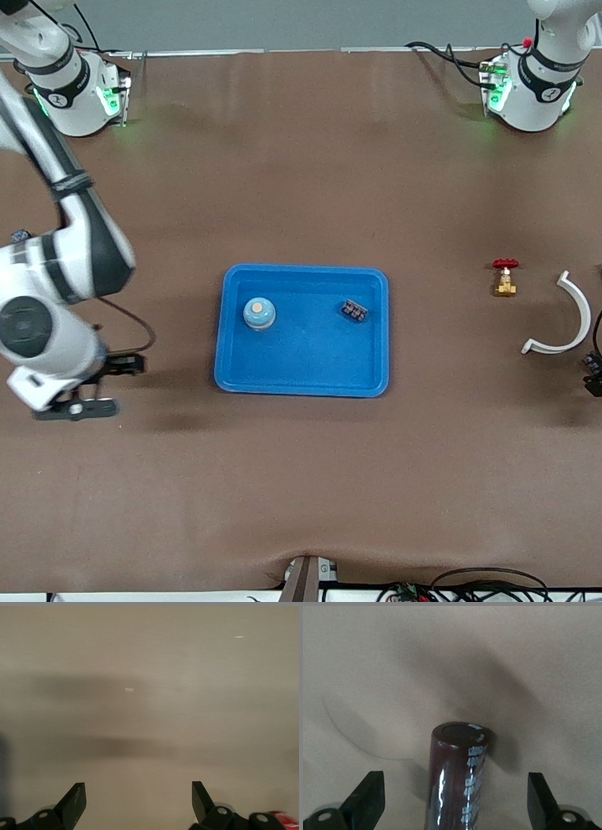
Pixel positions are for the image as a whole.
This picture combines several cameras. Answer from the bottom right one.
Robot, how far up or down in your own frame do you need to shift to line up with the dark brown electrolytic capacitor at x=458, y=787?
up: 0.5 inches

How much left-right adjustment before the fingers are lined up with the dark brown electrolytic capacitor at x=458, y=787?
right: 0.1 inches

